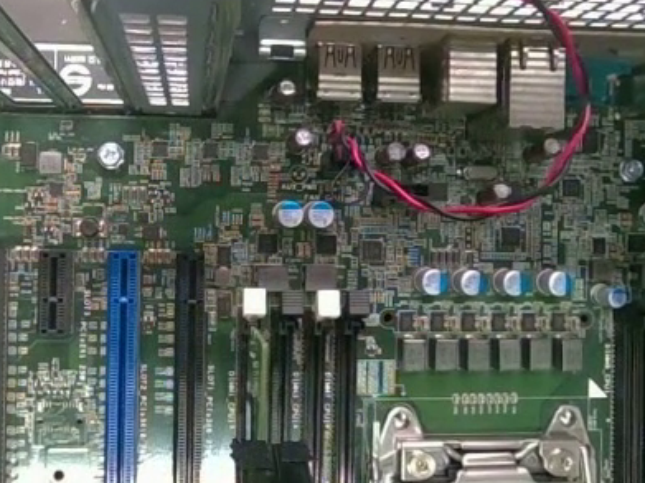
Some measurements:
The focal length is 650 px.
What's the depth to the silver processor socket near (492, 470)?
8.5 inches
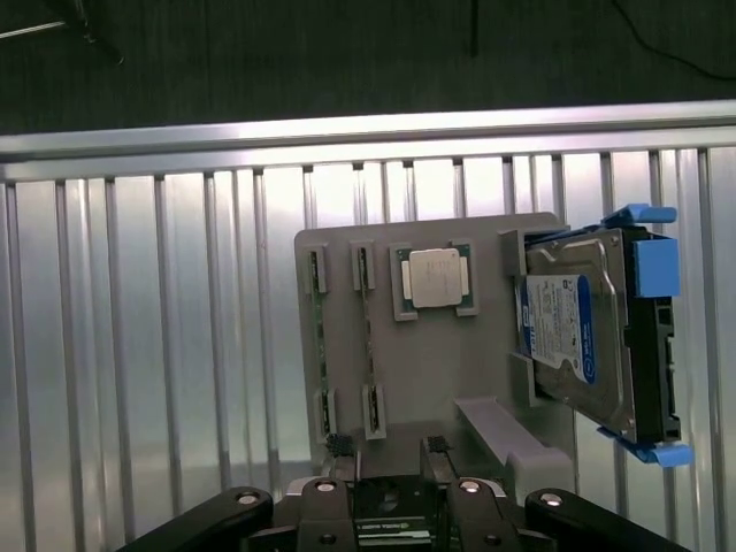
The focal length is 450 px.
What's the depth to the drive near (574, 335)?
10.1 inches
